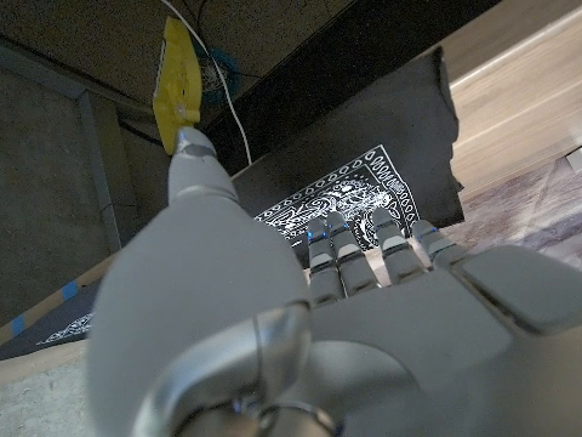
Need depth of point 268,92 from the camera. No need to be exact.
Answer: From where the picture was taken, point 268,92 is about 110 cm away.
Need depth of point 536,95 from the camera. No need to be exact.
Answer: From where the picture was taken, point 536,95 is about 18 cm away.
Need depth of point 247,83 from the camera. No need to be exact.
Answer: From where the picture was taken, point 247,83 is about 119 cm away.
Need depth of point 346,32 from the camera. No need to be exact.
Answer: From where the picture was taken, point 346,32 is about 96 cm away.
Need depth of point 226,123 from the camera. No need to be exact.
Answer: From where the picture was taken, point 226,123 is about 120 cm away.
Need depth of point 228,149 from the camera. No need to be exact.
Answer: From where the picture was taken, point 228,149 is about 118 cm away.
